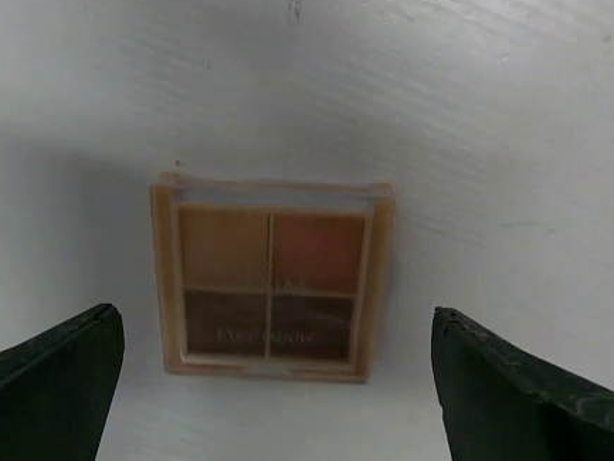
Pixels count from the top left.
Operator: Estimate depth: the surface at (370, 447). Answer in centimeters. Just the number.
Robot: 21.0
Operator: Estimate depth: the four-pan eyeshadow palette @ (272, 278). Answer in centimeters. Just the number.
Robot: 16.6
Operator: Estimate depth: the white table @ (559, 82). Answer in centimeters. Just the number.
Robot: 15.0
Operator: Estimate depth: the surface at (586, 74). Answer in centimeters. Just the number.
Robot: 14.9
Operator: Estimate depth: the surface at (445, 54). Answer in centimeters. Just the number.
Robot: 14.6
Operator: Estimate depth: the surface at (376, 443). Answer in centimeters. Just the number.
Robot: 20.9
